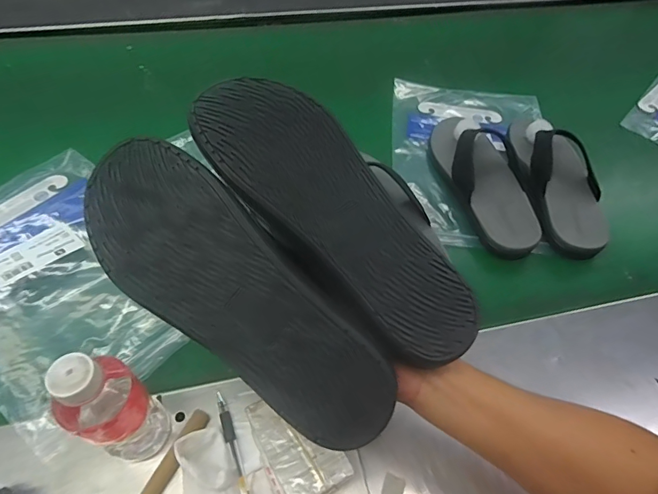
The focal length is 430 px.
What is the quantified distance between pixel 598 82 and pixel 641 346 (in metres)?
1.011

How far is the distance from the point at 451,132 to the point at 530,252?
0.243 meters

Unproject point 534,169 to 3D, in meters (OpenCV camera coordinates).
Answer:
(0.313, -0.118, 0.652)

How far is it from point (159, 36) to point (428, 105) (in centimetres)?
57.7

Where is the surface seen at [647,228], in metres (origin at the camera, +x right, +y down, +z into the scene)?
(0.486, -0.029, 0.654)

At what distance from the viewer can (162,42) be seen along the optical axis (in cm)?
88.3

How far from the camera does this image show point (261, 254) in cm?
31.3

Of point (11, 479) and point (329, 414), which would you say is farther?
point (11, 479)

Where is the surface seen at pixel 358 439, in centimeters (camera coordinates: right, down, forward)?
(2.1, 13.3, 29.6)

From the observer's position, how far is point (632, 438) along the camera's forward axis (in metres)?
0.318

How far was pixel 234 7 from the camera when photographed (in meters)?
0.973

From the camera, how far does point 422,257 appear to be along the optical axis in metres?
0.332

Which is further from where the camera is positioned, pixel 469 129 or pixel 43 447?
pixel 469 129

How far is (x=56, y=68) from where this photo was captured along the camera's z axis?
81.7 centimetres

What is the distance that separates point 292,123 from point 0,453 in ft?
1.370

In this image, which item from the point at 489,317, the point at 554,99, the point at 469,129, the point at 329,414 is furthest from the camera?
the point at 554,99

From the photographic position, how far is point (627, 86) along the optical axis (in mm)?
1229

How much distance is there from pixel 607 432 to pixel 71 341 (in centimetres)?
53.1

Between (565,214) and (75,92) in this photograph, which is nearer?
(565,214)

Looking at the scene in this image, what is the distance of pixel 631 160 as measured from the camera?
2.515 ft

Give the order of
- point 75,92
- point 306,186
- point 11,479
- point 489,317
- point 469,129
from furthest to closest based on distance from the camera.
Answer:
point 75,92 → point 469,129 → point 489,317 → point 11,479 → point 306,186

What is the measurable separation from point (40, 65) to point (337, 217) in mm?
809

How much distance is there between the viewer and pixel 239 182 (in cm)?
32.1
